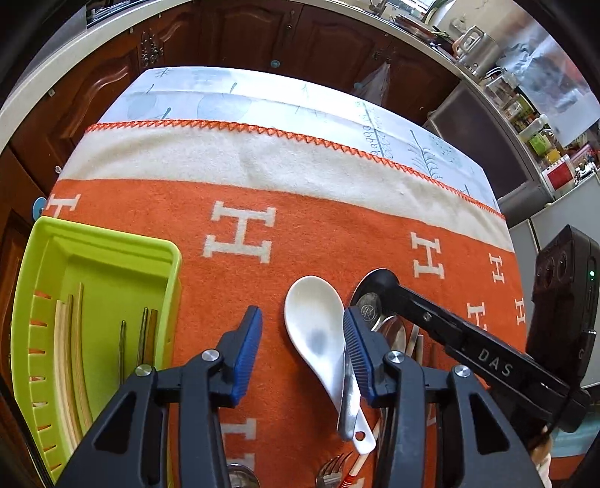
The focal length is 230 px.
Operator: Which is closest to the camera between the steel handle near x=347, y=398 and the white spoon near x=319, y=338?
Robot: the steel handle
Operator: Which is closest to the camera between the green tray near x=112, y=247 and the blanket near x=308, y=233?
Robot: the green tray
Operator: Which is closest to the camera between the surface at x=432, y=138 and the surface at x=291, y=248?
Robot: the surface at x=291, y=248
Operator: Which is closest to the camera between the surface at x=448, y=368 and the surface at x=287, y=303?
Robot: the surface at x=287, y=303
Operator: Which is closest to the camera between the surface at x=196, y=191 and the surface at x=485, y=194?
Robot: the surface at x=196, y=191
